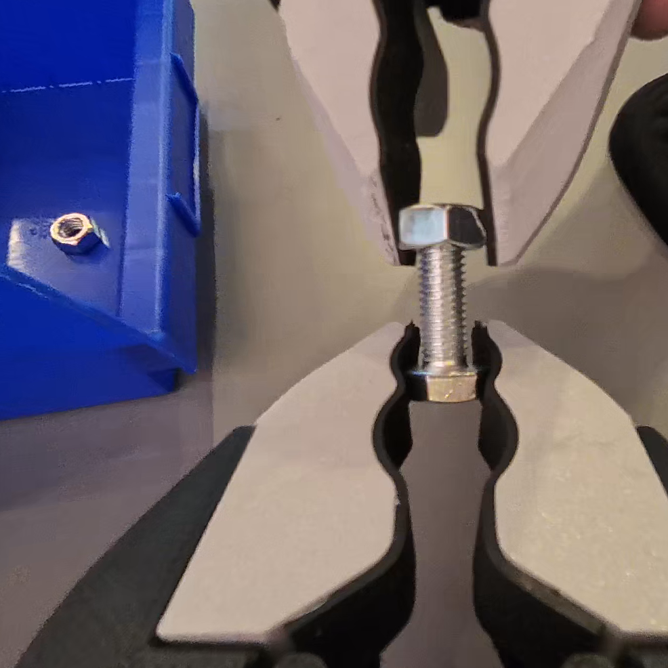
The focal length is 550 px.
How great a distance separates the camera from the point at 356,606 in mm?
65

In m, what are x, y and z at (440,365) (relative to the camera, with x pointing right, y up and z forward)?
(0.023, -0.007, 0.105)

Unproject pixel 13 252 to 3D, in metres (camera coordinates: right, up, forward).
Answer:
(-0.132, 0.033, 0.280)

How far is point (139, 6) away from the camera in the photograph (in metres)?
0.272

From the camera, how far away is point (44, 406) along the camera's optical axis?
0.753 ft

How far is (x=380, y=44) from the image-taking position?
0.109 m

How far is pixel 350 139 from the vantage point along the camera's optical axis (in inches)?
4.47

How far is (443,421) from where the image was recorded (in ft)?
0.682

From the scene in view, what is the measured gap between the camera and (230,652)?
0.062 m

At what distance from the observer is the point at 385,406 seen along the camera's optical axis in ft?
0.317

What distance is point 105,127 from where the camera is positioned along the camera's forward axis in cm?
31.2

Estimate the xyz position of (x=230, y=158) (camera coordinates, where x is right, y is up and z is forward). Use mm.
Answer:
(-44, 84, 294)
